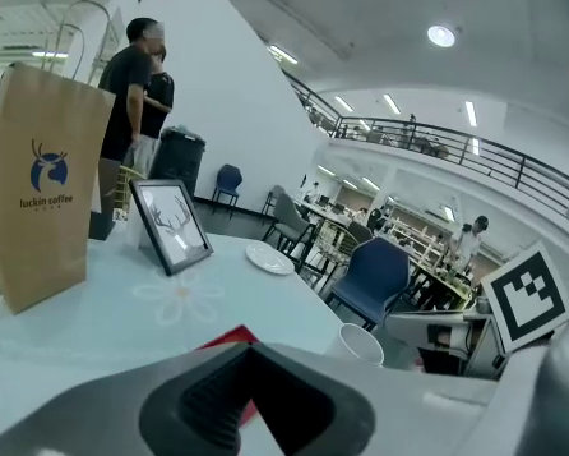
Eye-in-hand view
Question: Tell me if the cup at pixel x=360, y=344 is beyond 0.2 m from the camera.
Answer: yes

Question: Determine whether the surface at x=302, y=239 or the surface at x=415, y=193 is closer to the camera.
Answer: the surface at x=302, y=239

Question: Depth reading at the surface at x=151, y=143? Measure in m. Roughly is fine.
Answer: 1.5 m

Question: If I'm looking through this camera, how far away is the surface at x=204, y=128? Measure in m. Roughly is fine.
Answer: 2.6 m

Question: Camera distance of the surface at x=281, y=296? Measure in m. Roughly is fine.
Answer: 0.4 m

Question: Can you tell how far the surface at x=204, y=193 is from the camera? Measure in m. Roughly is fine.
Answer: 3.0 m

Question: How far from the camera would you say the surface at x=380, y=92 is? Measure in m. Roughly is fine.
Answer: 4.0 m

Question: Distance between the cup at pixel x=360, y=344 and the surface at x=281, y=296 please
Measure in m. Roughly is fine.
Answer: 0.2 m

